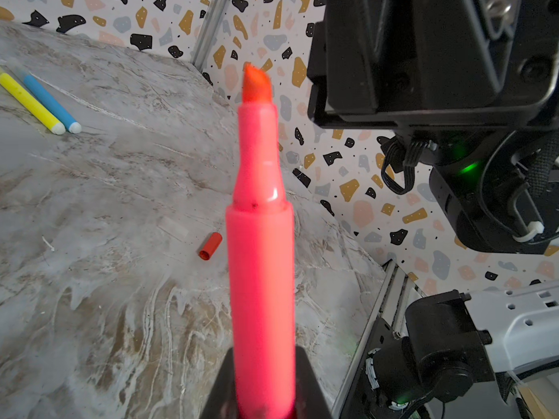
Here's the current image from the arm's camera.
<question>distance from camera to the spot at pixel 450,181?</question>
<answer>Approximately 19 cm.</answer>
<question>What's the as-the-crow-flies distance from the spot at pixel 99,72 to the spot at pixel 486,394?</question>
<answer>It comes to 89 cm.</answer>
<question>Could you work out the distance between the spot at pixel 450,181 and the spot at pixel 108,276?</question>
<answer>Roughly 31 cm in a straight line.</answer>
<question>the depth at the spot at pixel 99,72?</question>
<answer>Looks like 47 cm.</answer>
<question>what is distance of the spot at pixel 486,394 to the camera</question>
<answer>I'd say 51 cm.</answer>
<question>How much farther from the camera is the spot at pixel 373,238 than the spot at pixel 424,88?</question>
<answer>About 57 cm further away.</answer>
